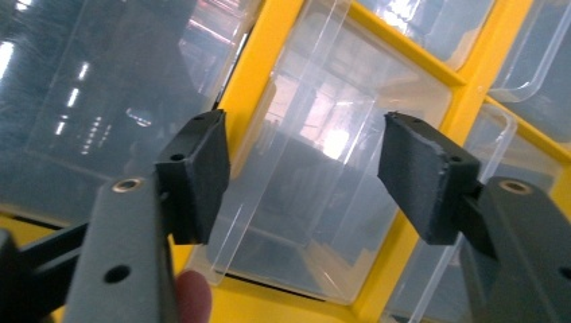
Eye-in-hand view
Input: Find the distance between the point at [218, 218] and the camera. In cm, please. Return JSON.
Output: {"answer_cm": 11}
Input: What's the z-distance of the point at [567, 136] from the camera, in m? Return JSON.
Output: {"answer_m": 0.16}
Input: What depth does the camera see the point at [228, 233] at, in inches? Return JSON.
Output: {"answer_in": 4}
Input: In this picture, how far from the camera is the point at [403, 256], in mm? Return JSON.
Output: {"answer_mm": 135}
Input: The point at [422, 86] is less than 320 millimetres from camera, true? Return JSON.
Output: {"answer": true}
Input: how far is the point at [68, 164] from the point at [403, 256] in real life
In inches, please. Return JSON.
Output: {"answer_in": 7}
